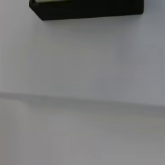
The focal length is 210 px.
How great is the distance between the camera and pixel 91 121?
1.043ft

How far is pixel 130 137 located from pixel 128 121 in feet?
0.075

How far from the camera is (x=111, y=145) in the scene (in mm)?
303

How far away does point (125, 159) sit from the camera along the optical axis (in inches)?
11.56

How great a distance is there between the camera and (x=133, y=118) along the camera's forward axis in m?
0.301

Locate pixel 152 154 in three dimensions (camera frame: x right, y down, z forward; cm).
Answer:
(9.3, 9.6, 28.6)

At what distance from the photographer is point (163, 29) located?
231 millimetres

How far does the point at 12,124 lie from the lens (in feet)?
1.167

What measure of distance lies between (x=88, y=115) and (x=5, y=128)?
5.86 inches

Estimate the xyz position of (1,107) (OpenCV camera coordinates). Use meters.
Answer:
(-0.146, 0.045, 0.369)

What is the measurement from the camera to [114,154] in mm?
299

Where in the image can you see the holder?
(86, 10)

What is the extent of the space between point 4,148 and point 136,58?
0.868ft

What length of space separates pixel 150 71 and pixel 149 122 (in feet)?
0.316

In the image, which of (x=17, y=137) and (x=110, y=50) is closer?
(x=110, y=50)

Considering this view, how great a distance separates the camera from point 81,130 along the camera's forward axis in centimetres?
32.0

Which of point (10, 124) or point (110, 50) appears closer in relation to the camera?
point (110, 50)
